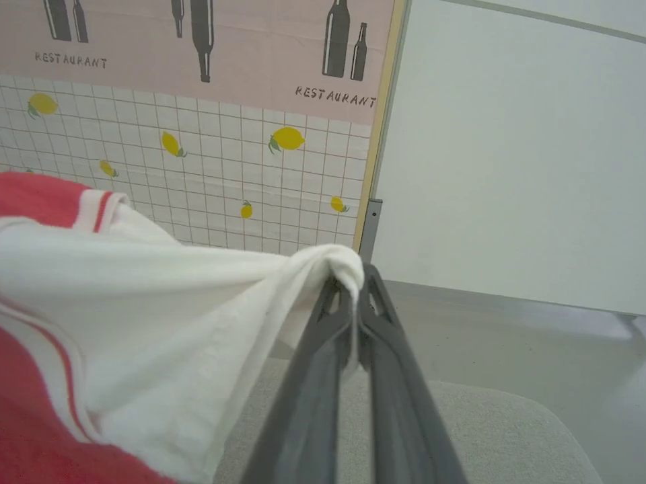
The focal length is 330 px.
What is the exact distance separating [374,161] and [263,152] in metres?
0.26

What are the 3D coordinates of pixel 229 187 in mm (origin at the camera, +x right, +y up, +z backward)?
(-229, 136, -836)

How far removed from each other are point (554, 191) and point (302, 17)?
80.9 cm

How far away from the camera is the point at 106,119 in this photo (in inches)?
30.87

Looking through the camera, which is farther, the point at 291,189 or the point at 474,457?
the point at 291,189

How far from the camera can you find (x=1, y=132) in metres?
0.82

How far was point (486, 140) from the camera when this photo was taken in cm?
86.5

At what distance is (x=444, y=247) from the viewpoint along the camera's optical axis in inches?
40.65

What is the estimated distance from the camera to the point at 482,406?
1.440 feet

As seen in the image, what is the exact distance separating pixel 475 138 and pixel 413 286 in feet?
1.72

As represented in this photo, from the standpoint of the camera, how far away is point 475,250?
3.365 feet

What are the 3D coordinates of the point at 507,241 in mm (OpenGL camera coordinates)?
(578, 0, -997)

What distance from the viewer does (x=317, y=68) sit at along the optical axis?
69.0 centimetres

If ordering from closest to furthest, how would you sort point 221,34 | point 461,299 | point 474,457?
1. point 474,457
2. point 221,34
3. point 461,299

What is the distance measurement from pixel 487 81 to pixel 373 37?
343 mm

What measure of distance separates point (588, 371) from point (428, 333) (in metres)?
0.47

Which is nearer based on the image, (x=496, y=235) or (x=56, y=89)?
(x=56, y=89)

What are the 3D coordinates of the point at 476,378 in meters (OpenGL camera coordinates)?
(0.418, -0.372, -0.874)

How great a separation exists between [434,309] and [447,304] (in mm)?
61

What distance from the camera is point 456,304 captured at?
114.8 centimetres

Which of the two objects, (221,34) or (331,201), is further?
(331,201)

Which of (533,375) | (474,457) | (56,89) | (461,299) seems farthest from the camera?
(461,299)

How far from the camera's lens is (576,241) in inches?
38.01
